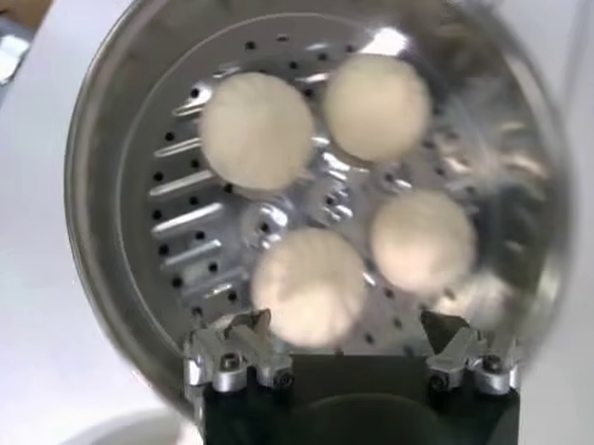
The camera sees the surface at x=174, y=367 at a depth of 0.236 m.
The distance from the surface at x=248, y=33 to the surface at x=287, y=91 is 0.068 m.
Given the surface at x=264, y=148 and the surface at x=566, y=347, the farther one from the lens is the surface at x=566, y=347.
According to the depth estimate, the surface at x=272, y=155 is 0.252 m from the camera.
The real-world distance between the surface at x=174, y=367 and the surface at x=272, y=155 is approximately 0.138 m.
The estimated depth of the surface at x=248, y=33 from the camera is 0.292 m.
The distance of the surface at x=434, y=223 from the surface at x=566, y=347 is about 0.279 m.
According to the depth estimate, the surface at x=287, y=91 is 0.258 m from the camera.
